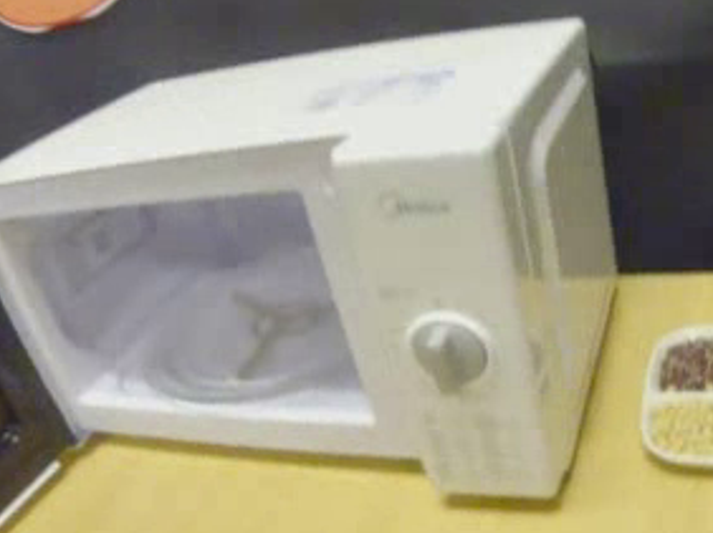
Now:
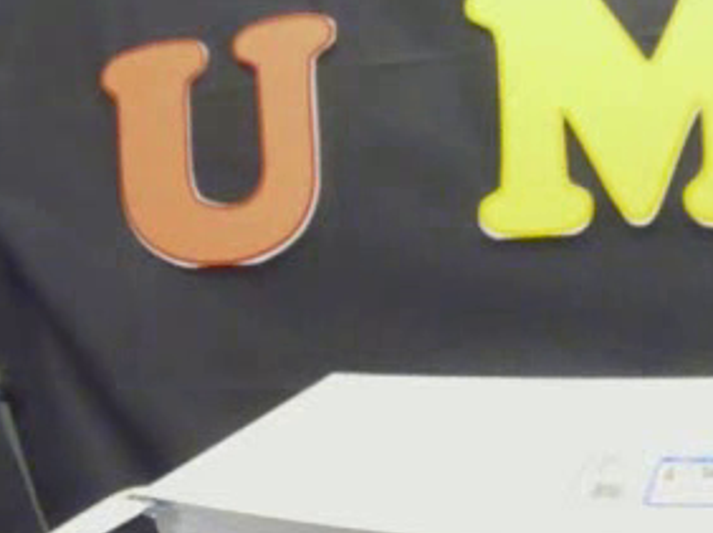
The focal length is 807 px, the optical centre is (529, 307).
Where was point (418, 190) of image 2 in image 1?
out of view
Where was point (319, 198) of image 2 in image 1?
out of view
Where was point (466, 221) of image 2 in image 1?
out of view
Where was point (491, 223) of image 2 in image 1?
out of view
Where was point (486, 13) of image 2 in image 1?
out of view
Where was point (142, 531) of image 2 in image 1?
out of view
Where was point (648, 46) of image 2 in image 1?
out of view
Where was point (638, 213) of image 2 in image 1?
out of view
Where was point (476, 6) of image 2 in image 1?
out of view
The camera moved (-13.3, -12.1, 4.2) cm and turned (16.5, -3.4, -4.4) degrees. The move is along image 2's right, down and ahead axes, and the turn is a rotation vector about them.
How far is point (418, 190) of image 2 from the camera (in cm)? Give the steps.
Match in image 1: out of view, so can't triangulate
Depth ≈ 83.2 cm
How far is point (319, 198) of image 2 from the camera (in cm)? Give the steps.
Match in image 1: out of view, so can't triangulate
Depth ≈ 86.5 cm
